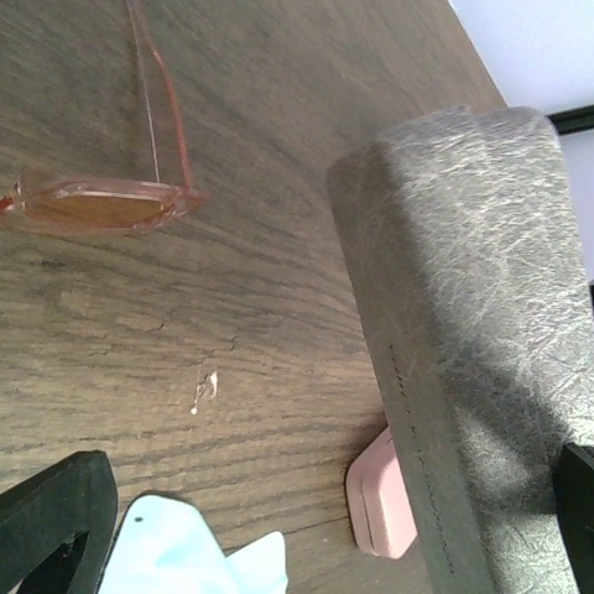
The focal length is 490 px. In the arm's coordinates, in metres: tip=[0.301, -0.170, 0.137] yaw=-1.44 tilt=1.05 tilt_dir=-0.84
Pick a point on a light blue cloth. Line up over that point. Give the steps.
Light blue cloth: pixel (167, 551)
Where the gripper would land: (29, 418)
Gap right in the image: about 0.058 m
Gap up in the image: about -0.065 m
Image right, in the arm's axes = (cos(yaw), sin(yaw)) = (cos(-1.44), sin(-1.44)) = (0.130, -0.991)
Image up, in the arm's axes = (-sin(yaw), cos(yaw)) = (0.991, 0.130)
Move = gap right * image right + gap up * image up = 0.058 * (0.130, -0.991) + (-0.065) * (0.991, 0.130) = (-0.057, -0.066) m
Target = tip + move = (0.301, -0.170) + (-0.057, -0.066) = (0.244, -0.236) m
Distance to move = sqrt((-0.057)^2 + (-0.066)^2) = 0.087 m
Already lined up (within 0.02 m)? 0.087 >= 0.02, so no
